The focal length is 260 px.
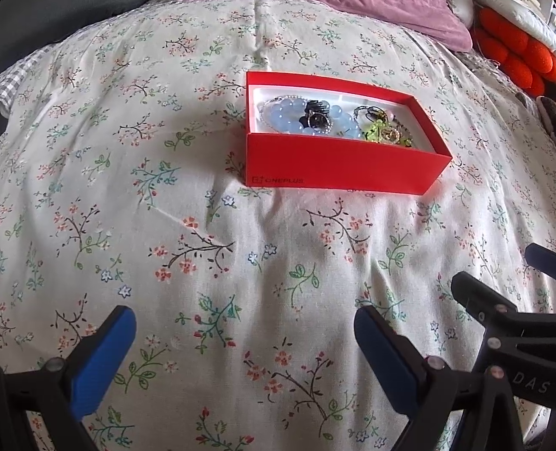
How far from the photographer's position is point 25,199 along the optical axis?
0.611 feet

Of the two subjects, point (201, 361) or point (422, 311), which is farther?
point (422, 311)

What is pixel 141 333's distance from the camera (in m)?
0.144

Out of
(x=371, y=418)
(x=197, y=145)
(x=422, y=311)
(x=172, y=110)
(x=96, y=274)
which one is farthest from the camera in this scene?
(x=172, y=110)

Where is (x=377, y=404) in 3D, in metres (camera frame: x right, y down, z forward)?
(0.073, 0.120, 0.138)

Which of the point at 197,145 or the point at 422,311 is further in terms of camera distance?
the point at 197,145

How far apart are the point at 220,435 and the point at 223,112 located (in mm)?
276

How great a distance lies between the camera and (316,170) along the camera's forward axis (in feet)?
0.652

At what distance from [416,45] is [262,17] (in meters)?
0.307

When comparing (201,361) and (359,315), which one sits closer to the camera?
(359,315)

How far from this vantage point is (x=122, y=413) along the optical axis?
11.2 centimetres

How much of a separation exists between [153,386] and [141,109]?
0.273 metres

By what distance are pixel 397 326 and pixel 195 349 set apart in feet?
0.474

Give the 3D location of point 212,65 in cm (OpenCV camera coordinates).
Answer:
(-7.9, -21.1, 28.9)

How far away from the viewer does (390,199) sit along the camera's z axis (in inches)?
8.65

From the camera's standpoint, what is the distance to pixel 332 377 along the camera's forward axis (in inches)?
5.85

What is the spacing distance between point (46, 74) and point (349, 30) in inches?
23.69

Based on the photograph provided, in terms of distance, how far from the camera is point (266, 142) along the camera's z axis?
0.171 meters

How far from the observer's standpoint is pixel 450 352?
6.32 inches

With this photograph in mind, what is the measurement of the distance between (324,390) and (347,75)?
360 mm

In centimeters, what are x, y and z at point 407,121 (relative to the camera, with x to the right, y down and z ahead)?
(13.7, -10.7, 23.1)

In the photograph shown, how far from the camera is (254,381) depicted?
142 millimetres

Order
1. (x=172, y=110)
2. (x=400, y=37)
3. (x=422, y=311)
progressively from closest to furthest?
(x=422, y=311) < (x=172, y=110) < (x=400, y=37)
